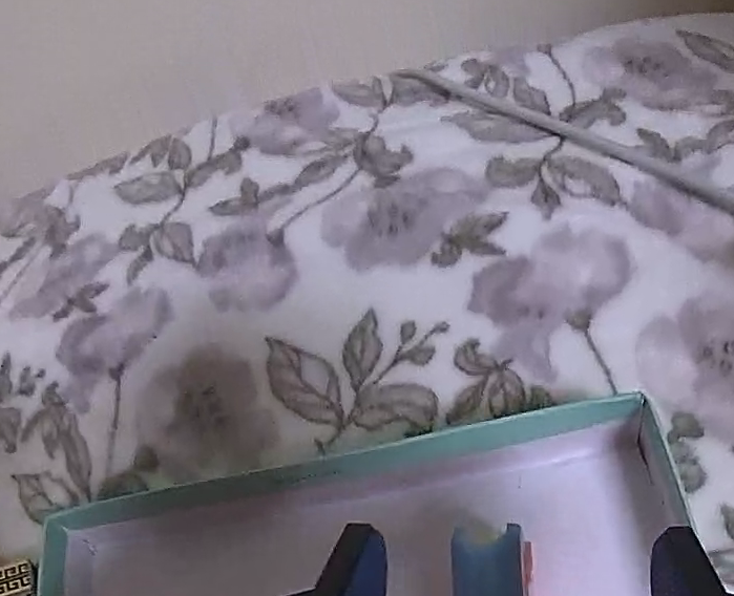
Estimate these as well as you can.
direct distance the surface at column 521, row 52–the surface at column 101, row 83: 27.0cm
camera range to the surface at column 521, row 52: 36.0cm
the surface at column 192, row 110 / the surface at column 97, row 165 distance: 8.1cm
